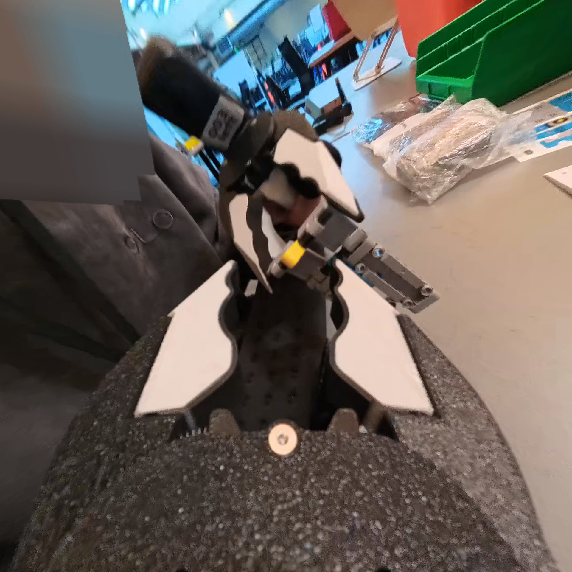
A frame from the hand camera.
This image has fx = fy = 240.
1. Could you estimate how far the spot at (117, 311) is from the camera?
22.5 cm
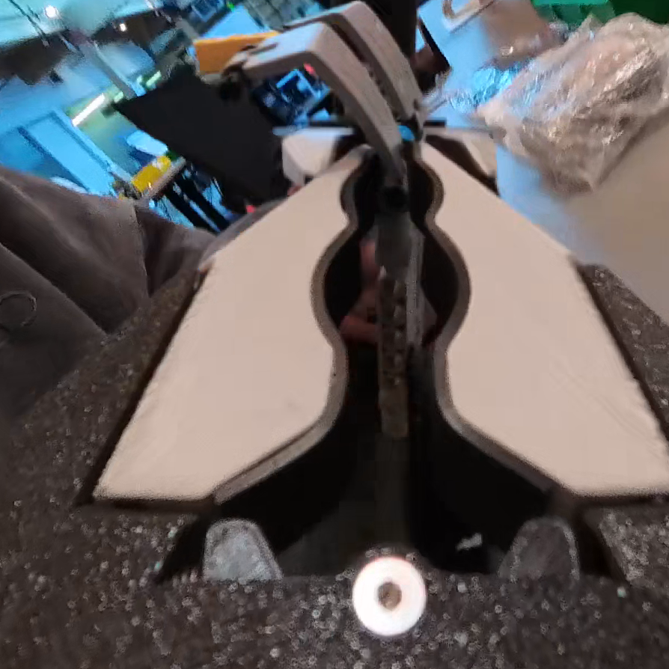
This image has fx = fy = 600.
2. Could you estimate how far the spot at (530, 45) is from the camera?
62.5 cm
